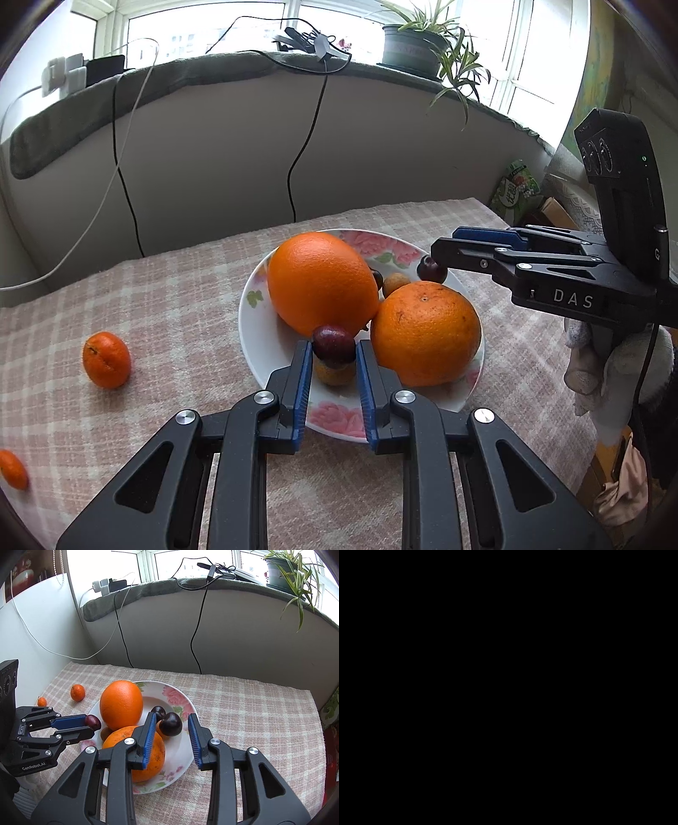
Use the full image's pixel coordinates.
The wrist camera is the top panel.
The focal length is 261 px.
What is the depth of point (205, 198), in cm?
32.3
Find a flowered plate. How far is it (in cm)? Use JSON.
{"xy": [253, 321], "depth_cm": 16.0}
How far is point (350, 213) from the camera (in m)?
0.326
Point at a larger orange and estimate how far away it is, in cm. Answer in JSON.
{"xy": [321, 281], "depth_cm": 14.3}
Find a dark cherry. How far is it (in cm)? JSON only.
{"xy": [334, 343], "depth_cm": 11.9}
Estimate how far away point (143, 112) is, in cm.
20.0
